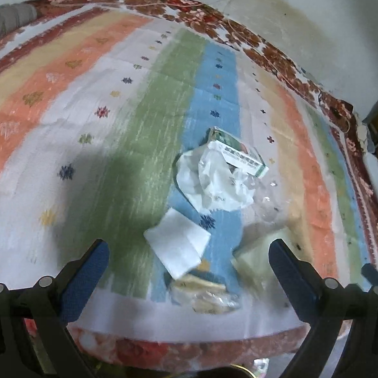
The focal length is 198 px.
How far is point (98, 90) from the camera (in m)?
0.290
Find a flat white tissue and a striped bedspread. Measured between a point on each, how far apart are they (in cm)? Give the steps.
Flat white tissue: pixel (177, 247), depth ~ 22.0 cm
Striped bedspread: pixel (34, 125), depth ~ 21.0 cm
Offset across the image ~ 26.1 cm
Depth offset = 22.0 - 21.0 = 1.0 cm
Distance = sqrt(offset across the image**2 + depth offset**2) = sqrt(26.1**2 + 1.0**2) = 26.1 cm
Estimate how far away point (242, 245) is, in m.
0.267
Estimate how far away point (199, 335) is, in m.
0.184
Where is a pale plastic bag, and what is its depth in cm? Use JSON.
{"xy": [253, 251], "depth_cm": 23.4}
